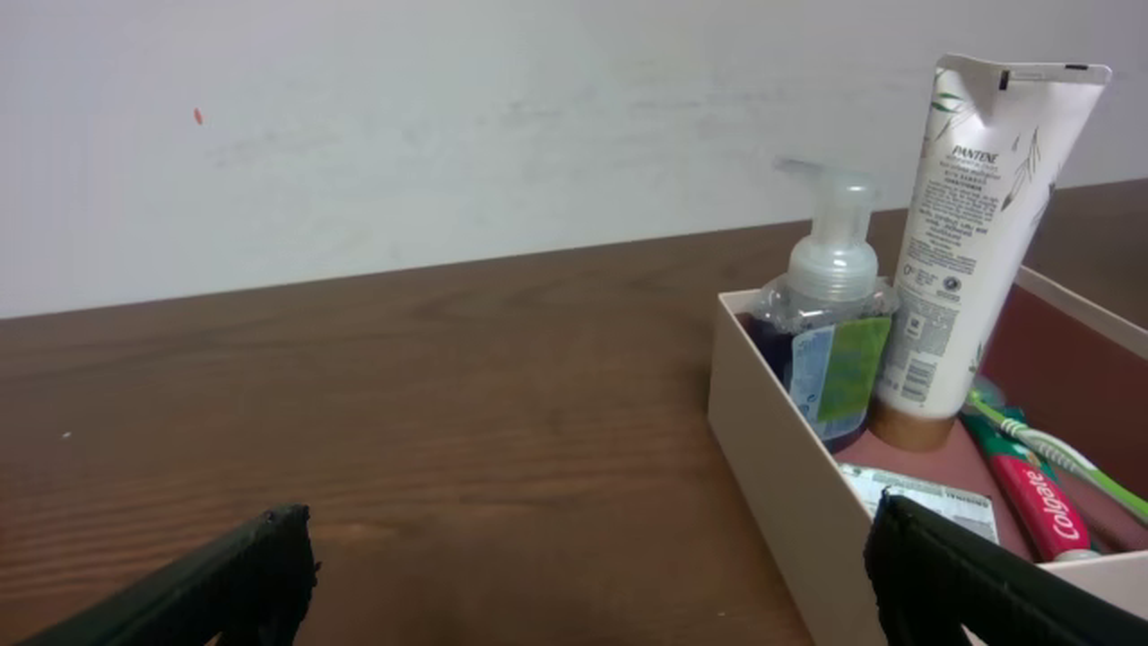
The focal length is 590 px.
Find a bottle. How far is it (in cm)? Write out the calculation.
Pixel: (822, 307)
Edge pixels: (760, 296), (889, 319)
Apparent span = sqrt((889 - 760)**2 + (319 - 296)**2) = 131 px
Actual span ~ 6.6 cm
Distance = focal length * actual span / apparent span = 590 * 6.6 / 131 = 29.7 cm
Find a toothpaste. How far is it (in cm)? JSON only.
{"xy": [1023, 472], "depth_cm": 30.2}
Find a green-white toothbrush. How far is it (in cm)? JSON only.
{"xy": [982, 401], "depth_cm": 34.9}
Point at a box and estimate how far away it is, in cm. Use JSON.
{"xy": [1066, 359], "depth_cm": 32.0}
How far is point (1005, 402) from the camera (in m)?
0.36
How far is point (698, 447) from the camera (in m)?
0.36
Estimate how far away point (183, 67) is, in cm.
49.1
